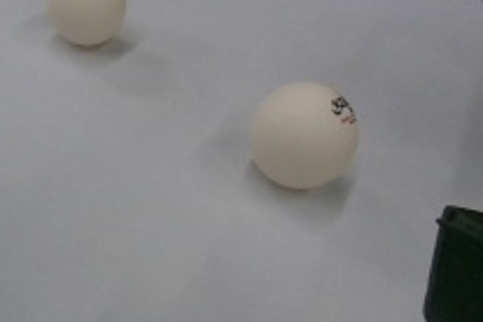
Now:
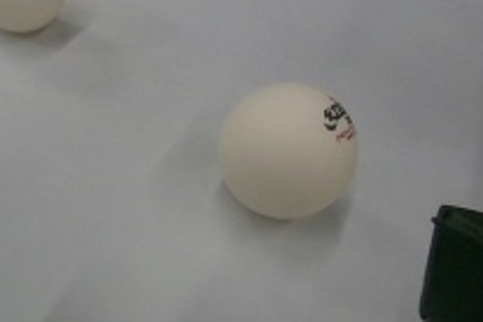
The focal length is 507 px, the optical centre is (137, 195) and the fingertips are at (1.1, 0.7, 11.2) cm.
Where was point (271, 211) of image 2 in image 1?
[290, 181]
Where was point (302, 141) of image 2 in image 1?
[314, 124]
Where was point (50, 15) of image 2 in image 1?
[110, 32]
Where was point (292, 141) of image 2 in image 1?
[307, 124]
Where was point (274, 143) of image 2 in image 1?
[293, 124]
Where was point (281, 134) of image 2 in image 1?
[298, 117]
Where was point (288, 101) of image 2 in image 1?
[304, 94]
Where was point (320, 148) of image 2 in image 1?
[328, 129]
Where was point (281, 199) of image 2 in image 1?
[297, 171]
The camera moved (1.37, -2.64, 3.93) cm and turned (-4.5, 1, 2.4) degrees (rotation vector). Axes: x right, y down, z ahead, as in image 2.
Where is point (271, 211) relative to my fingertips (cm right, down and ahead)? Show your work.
Match in image 1: (290, 181)
Lens distortion: small
Corrected for the turn = (290, 181) rotated by (4.5, -1, -2.4) degrees = (280, 135)
Shift in y = 135 − 211 = -76 px
Pixels from centre = 135 − 195 = -60 px
Depth = (focal length × move down − pixels from centre × move ahead) / shift = (507 × (-2.64) − (-60) × 3.93) / (-76) = (-1338.48 − (-235.8)) / (-76) = -1102.68 / (-76) = 14.5 cm
Right of the camera = (x − centre x) × depth / focal length = (271 − 137) × 14.5 / 507 = 3.8 cm
Down from the camera = (y − centre y) × depth / focal length = (211 − 195) × 14.5 / 507 = 0.5 cm
From the fingertips = (right, down, depth) − fingertips = (3.8, 0.5, 14.5) − (1.1, 0.7, 11.2) = (2.7, -0.2, 3.3) cm
Between the fingers? no
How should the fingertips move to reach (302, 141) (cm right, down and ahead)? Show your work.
Match in image 1: (314, 124)
Lens distortion: small
Corrected for the turn = (314, 124) rotated by (4.5, -1, -2.4) degrees = (303, 76)
Shift in y = 76 − 141 = -65 px
Pixels from centre = 76 − 195 = -119 px
Depth = (focal length × move down − pixels from centre × move ahead) / shift = (507 × (-2.64) − (-119) × 3.93) / (-65) = (-1338.48 − (-467.67)) / (-65) = -870.81 / (-65) = 13.4 cm
Right of the camera = (x − centre x) × depth / focal length = (302 − 137) × 13.4 / 507 = 4.4 cm
Down from the camera = (y − centre y) × depth / focal length = (141 − 195) × 13.4 / 507 = -1.4 cm
From the fingertips = (right, down, depth) − fingertips = (4.4, -1.4, 13.4) − (1.1, 0.7, 11.2) = (3.3, -2.1, 2.2) cm
Between the fingers? no
